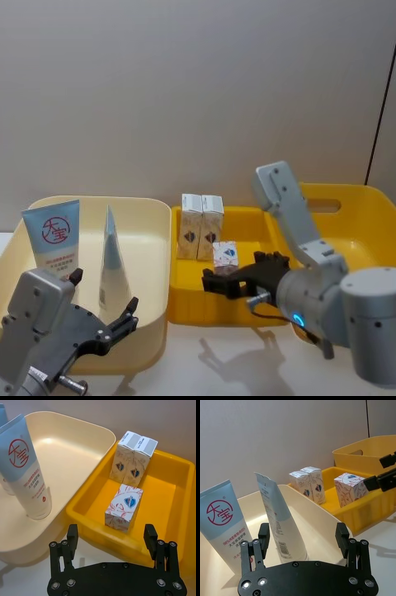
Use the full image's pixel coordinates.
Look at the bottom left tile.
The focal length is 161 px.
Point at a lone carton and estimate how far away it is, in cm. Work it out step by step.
Pixel: (124, 506)
Edges: (113, 528), (132, 486)
Size in pixels = √((132 - 113)² + (528 - 486)²) = 46 px
Physical size ≈ 6.7 cm
Depth = focal length × physical size / size in pixels = 161 × 6.7 / 46 = 23.4 cm
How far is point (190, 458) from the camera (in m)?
0.36
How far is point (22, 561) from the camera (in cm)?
24.5
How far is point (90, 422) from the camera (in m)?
0.41
